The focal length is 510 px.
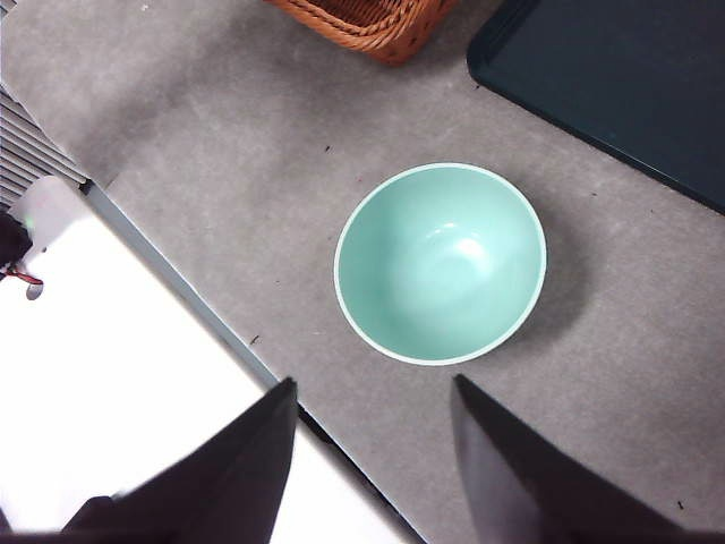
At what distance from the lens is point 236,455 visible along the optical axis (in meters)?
0.085

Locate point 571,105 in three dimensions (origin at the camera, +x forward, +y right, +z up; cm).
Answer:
(34.6, 13.5, 11.1)

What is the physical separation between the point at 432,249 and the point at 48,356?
13.00 inches

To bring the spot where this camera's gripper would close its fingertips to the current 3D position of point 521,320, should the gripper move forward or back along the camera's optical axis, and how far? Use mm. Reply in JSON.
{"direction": "forward", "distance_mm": 165}

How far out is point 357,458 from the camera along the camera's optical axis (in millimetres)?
320

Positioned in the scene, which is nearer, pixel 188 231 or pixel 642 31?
pixel 642 31

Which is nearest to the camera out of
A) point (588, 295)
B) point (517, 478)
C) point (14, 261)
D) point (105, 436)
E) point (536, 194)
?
point (517, 478)

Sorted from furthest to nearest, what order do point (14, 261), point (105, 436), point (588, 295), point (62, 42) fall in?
point (62, 42), point (14, 261), point (105, 436), point (588, 295)

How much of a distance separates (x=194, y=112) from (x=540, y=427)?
386mm

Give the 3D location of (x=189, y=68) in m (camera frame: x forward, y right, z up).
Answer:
(0.484, -0.171, 0.191)

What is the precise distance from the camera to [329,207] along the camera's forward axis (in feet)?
1.271

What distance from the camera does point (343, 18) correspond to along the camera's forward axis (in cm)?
43.2

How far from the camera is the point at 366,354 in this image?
34.2 centimetres

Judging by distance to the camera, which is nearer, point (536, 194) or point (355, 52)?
point (536, 194)

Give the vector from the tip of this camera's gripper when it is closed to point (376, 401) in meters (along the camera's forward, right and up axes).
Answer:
(0.206, 0.002, -0.055)

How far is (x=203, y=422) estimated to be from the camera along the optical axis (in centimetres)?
36.2

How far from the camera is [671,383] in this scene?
0.919 feet

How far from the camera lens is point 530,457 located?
0.274 ft

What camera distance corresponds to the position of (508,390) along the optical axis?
0.306 m

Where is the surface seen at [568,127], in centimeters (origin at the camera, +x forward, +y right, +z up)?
(34.1, 13.1, 9.5)

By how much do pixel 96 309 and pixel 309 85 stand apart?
0.845ft

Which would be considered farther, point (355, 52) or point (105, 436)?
point (355, 52)

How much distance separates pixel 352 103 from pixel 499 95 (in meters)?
0.115

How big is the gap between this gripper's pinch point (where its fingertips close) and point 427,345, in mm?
194

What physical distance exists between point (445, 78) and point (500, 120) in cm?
5.8

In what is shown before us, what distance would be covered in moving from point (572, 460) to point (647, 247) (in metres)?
0.264

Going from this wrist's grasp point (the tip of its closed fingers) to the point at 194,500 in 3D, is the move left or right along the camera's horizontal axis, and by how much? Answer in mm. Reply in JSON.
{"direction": "left", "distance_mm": 26}
